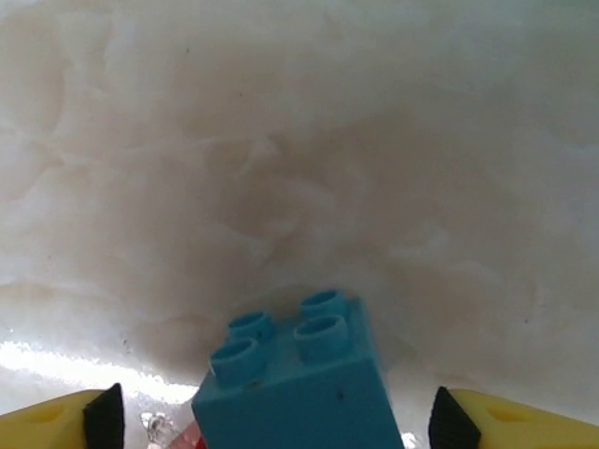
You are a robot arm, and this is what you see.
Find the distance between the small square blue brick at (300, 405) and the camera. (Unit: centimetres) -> around 8.1 centimetres
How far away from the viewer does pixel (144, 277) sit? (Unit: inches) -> around 4.5 inches
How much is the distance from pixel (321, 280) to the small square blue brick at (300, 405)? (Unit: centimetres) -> around 3.6 centimetres
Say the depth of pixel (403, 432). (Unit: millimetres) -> around 117 millimetres
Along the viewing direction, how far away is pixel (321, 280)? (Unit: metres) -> around 0.113 metres
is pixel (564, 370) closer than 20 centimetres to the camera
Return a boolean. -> true
